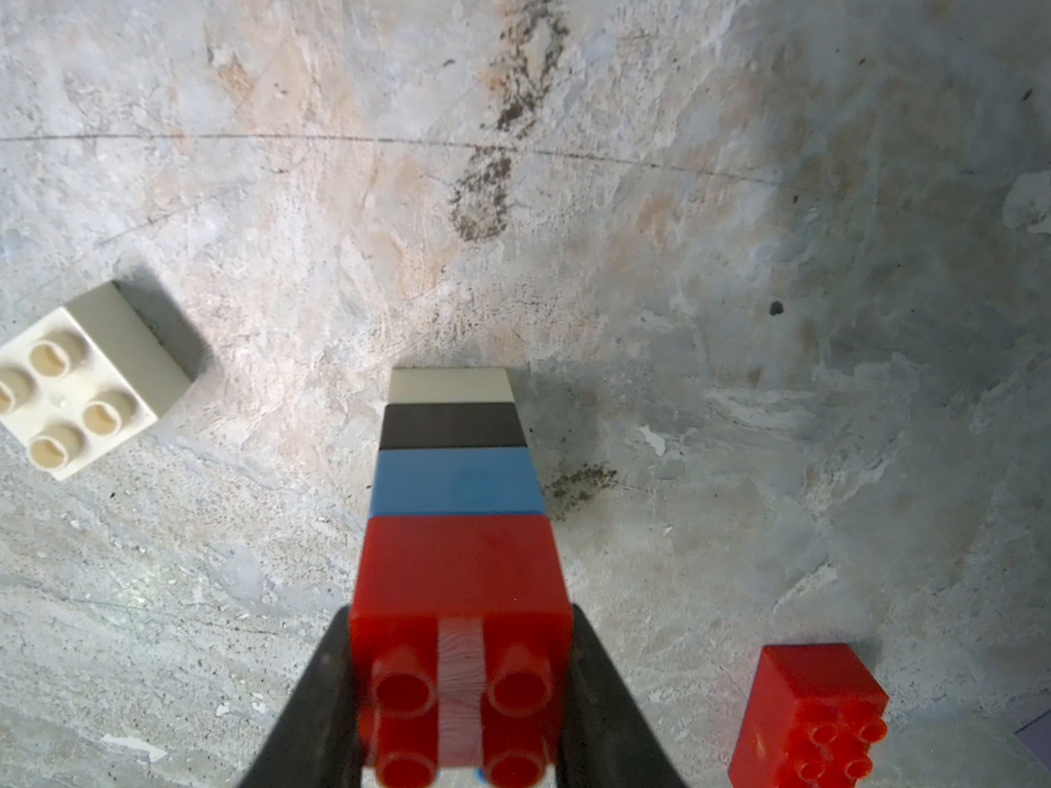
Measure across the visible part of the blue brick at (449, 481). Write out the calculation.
Real span ≈ 3.1 cm
Edge pixels: (373, 482), (538, 480)
Span in the image = √((538 − 373)² + (482 − 480)²) = 165 px
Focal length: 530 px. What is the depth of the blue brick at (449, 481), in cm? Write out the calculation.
Distance = focal length × real span / span in the image = 530 × 3.1 / 165 = 10.0 cm
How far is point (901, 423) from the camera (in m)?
0.163
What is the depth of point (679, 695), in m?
0.193
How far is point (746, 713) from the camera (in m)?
0.197
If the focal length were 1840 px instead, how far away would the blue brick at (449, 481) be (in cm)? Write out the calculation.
Distance = focal length × real span / span in the image = 1840 × 3.1 / 165 = 34.6 cm
